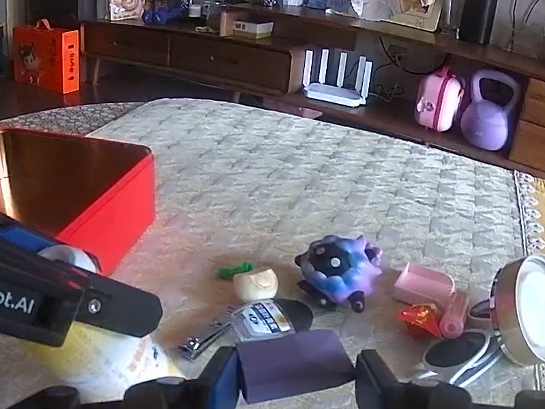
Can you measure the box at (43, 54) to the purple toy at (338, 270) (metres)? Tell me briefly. The distance is about 2.4 m.
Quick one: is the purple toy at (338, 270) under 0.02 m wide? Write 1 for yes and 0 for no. 0
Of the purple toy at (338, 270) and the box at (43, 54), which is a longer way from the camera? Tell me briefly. The box is deeper.
